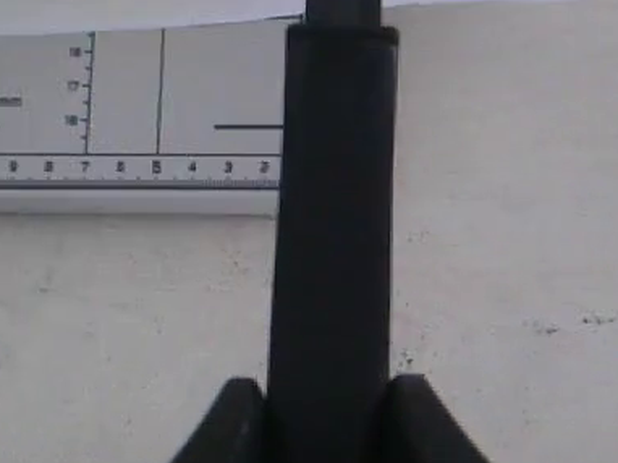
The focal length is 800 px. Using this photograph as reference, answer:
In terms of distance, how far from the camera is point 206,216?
0.838 feet

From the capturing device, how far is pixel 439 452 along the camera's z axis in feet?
0.288

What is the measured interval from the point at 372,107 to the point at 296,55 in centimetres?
1.2

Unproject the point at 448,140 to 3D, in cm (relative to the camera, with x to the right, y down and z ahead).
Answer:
(4.4, -2.9, 25.2)

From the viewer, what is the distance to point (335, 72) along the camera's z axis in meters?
0.104

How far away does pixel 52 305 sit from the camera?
0.256m

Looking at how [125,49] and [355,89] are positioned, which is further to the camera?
[125,49]

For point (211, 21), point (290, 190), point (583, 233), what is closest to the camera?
point (290, 190)

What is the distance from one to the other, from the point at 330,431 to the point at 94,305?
172 mm

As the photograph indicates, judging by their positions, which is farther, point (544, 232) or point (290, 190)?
point (544, 232)

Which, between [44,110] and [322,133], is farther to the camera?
[44,110]

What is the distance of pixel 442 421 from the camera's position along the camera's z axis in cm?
9.5

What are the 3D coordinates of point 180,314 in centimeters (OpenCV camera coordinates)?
(-4.0, 2.6, 25.2)

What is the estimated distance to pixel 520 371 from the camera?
0.788ft

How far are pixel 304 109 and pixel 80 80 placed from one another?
140 millimetres

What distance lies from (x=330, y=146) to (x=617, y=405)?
0.173 metres

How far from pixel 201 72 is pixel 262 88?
0.059ft

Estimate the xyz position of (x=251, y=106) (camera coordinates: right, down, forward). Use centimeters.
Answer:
(-1.6, -3.5, 22.0)

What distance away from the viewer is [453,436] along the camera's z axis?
3.60 inches

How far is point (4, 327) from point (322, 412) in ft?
0.604

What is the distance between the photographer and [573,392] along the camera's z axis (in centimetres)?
23.8

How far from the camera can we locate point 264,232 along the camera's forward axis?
253 mm

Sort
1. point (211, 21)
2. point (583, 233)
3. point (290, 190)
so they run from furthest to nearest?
point (583, 233), point (211, 21), point (290, 190)
